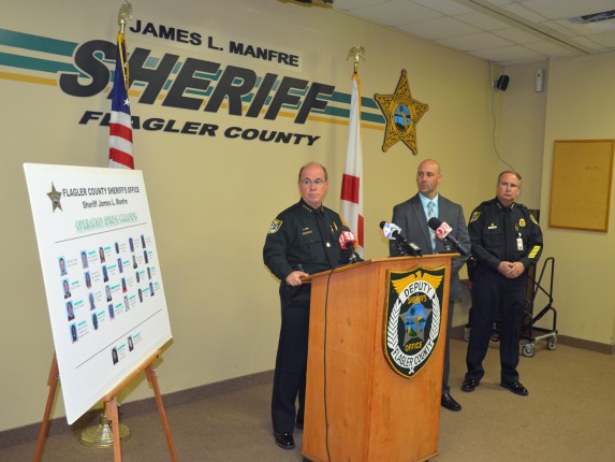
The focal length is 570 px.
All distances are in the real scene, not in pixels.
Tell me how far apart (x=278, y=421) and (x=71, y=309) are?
1.74 metres

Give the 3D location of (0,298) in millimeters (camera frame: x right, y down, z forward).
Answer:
(-1714, 375, 3203)

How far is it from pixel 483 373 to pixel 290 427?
1.91 m

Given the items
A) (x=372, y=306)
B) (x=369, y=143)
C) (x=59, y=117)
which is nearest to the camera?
(x=372, y=306)

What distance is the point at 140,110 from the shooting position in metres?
3.68

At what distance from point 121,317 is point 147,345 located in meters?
0.31

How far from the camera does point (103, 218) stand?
2.41 m

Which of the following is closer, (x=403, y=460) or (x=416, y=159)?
(x=403, y=460)

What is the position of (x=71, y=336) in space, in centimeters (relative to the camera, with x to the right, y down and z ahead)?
(-85, 38, 207)

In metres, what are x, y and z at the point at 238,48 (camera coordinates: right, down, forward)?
(-0.50, -1.31, 4.14)

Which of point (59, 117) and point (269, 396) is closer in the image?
point (59, 117)

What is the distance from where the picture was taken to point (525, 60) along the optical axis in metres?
6.45

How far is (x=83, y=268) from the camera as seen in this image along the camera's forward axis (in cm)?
220

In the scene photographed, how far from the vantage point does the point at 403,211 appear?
4063 mm

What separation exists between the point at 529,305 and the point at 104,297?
4.82 meters

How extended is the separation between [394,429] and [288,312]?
911 mm

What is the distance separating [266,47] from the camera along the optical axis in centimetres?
432

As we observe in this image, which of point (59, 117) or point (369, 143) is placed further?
point (369, 143)

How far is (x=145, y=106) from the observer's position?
12.2ft

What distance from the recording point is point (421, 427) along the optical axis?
3045 mm

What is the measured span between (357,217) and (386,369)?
2.02 meters

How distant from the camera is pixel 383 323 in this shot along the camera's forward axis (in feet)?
8.89

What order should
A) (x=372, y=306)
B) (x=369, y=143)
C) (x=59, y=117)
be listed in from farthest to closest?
(x=369, y=143)
(x=59, y=117)
(x=372, y=306)
